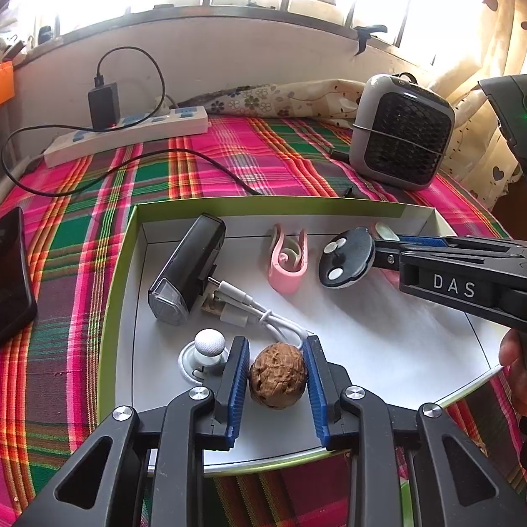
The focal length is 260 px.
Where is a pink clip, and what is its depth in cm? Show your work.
Pixel: (287, 267)
Opposite edges: (270, 257), (307, 261)
Span in the image = √((307 − 270)² + (261 − 257)²) = 37 px
Physical span ≈ 2.2 cm
Distance = focal length × physical span / span in the image = 260 × 2.2 / 37 = 15.5 cm
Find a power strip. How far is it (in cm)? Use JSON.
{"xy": [190, 121], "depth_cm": 28.7}
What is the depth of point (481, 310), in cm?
6.9
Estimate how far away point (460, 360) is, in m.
0.140
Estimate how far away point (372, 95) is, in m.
0.205
